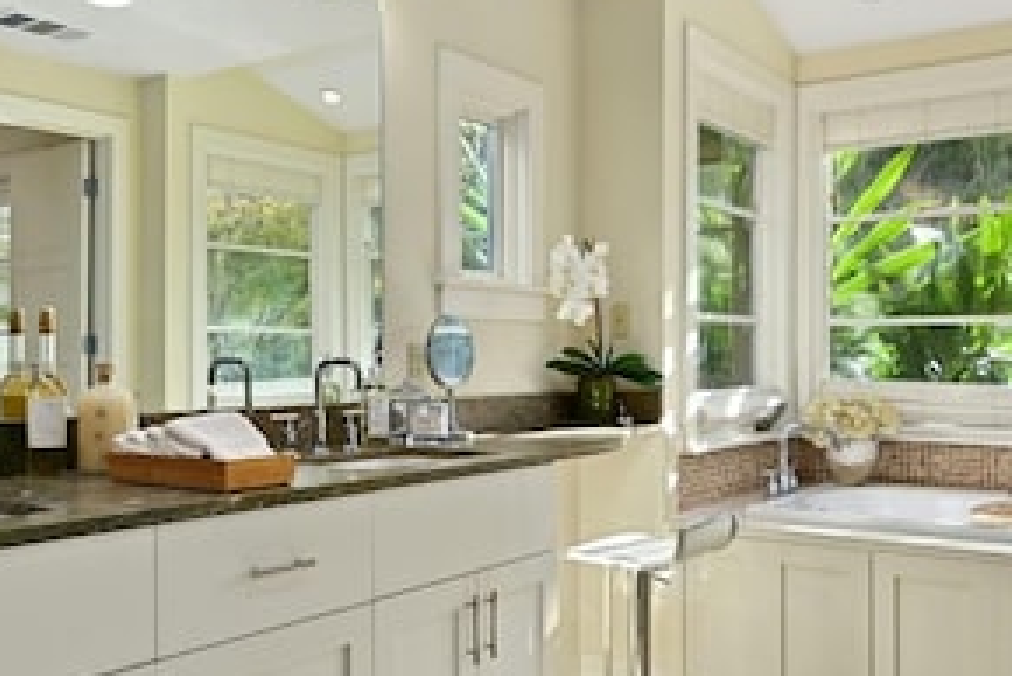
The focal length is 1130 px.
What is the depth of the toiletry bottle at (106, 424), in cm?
229.5
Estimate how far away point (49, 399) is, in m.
2.26
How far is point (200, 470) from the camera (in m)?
2.06
